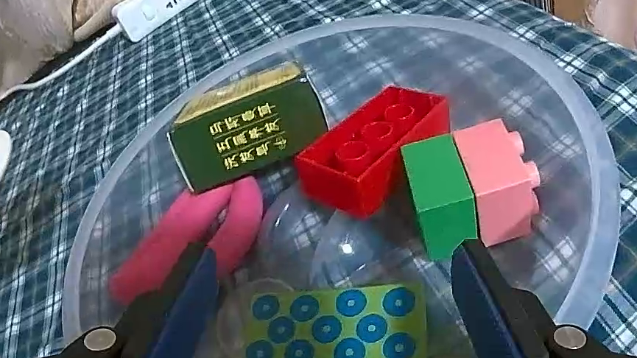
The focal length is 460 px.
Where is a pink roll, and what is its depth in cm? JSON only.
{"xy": [169, 241], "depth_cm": 18.1}
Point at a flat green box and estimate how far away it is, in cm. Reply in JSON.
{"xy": [336, 334], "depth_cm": 13.2}
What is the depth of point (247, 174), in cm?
20.1
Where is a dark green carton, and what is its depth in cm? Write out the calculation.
Pixel: (251, 138)
Edge pixels: (175, 155), (318, 97)
Apparent span = √((318 - 175)² + (155 - 97)²) = 154 px
Real span ≈ 6.6 cm
Distance from the camera = focal length × real span / apparent span = 460 × 6.6 / 154 = 19.7 cm
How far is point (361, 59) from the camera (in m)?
0.258
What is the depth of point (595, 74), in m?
0.195
